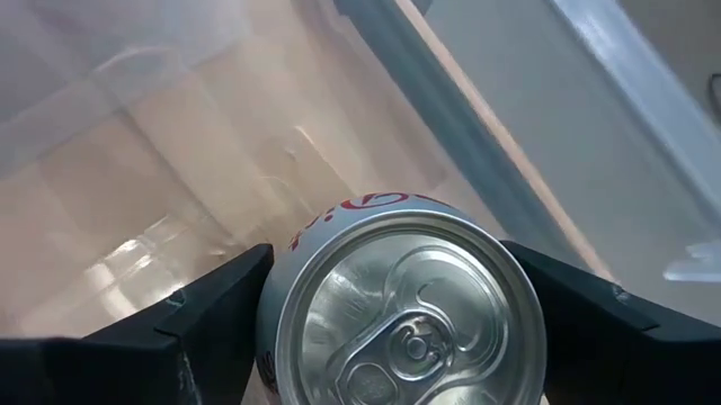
### Tell me how far into the scene the silver soda can @ (407,304) sits, measured from the camera.
A: 82 mm
B: 49 mm
C: 30 mm
A

### Relative to the camera, is pixel (488,348) farther off than pixel (486,27)?
A: Yes
B: No
B

### Where along the depth axis is pixel (258,353), counting from the camera?
A: 40 mm
B: 84 mm
C: 58 mm
D: 27 mm
B

### How far off is pixel (206,176) from whoever took this picture?
A: 195 mm
B: 662 mm
C: 360 mm
D: 106 mm
A

### I'd like the distance from the camera to pixel (389,90).
A: 223 mm
B: 148 mm
C: 98 mm
D: 65 mm
A

### In this picture, how far from the camera is pixel (305,134)?
A: 366 mm
B: 119 mm
C: 209 mm
D: 642 mm
C

### Depth estimate for pixel (414,56), please.
A: 767 mm
B: 230 mm
C: 420 mm
D: 1399 mm
B

